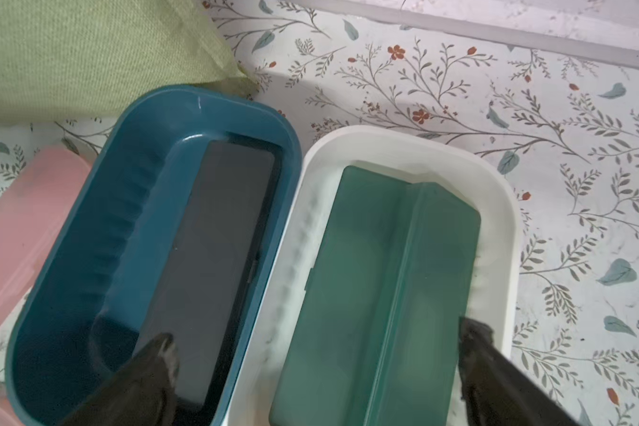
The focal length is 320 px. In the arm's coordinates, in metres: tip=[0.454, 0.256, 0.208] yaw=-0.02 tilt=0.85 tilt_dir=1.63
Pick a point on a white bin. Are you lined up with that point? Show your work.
White bin: at (502, 208)
Spot straight below the gripper: (336, 327)
Error right in the picture: about 0.125 m
Error up in the picture: about 0.079 m
Picture right, in the arm's axes = (cos(yaw), sin(yaw)) = (cos(-0.02), sin(-0.02)) = (1.000, -0.020)
Picture up, in the arm's axes = (-sin(yaw), cos(yaw)) = (0.020, 1.000)
Move = error right * picture right + error up * picture up = 0.125 * (1.000, -0.020) + 0.079 * (0.020, 1.000) = (0.127, 0.076) m
Goal = tip + move = (0.454, 0.256) + (0.127, 0.076) = (0.581, 0.332) m
Distance to move = sqrt(0.127^2 + 0.076^2) = 0.148 m
Lined up (within 0.02 m)? 0.148 >= 0.02, so no
